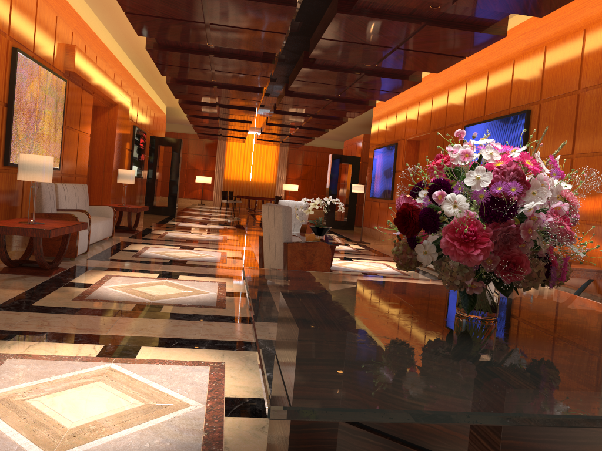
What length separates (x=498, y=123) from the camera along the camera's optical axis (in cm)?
821

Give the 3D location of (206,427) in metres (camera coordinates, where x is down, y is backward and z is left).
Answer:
(1.03, -2.41, 0.44)

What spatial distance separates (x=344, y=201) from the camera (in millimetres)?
21691

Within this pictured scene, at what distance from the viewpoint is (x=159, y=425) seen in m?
2.39

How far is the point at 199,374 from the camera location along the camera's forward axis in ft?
10.1

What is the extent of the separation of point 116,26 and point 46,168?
620 centimetres

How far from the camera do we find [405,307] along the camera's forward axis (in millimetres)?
1863

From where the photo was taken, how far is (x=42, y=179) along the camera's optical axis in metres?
5.47

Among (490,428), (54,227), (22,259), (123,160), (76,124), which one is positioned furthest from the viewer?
(123,160)

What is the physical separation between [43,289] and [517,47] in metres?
7.26

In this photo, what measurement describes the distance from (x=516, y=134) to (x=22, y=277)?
264 inches

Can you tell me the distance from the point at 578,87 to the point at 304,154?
74.6 ft

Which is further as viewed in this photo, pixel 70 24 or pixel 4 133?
pixel 70 24

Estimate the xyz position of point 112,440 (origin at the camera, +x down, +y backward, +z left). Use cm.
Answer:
(100, -222, 80)

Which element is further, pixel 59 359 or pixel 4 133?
pixel 4 133

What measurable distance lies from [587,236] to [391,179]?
24.2ft

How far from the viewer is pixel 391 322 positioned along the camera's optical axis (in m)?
1.62

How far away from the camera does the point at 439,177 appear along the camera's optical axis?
1.73 meters

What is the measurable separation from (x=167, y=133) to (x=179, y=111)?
553 cm

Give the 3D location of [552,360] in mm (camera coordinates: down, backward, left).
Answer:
(404, -1353, -654)

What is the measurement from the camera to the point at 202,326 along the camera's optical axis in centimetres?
410

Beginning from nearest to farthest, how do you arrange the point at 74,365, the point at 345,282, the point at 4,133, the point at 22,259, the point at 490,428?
1. the point at 490,428
2. the point at 345,282
3. the point at 74,365
4. the point at 22,259
5. the point at 4,133

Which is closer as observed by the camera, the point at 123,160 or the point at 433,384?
the point at 433,384
